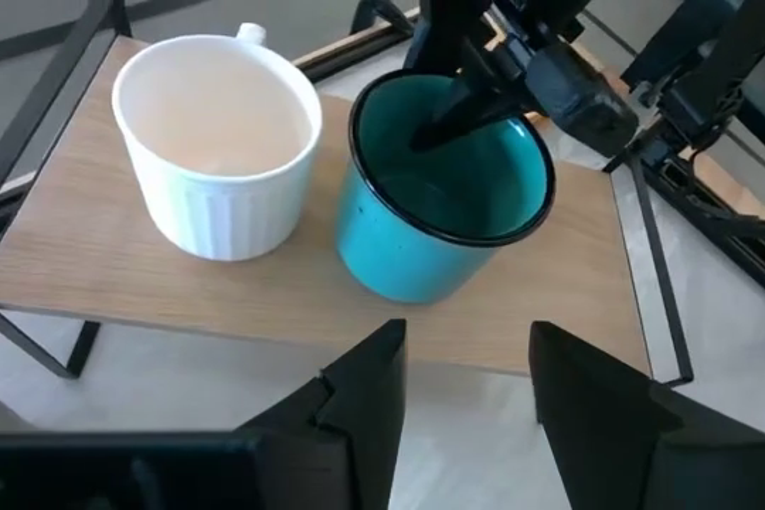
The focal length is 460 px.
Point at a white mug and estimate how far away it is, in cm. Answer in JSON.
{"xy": [224, 142], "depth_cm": 25.3}
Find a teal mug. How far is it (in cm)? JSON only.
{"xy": [446, 191], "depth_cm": 30.4}
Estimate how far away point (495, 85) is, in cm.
22.2
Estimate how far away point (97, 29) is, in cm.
27.5
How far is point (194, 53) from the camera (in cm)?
21.8
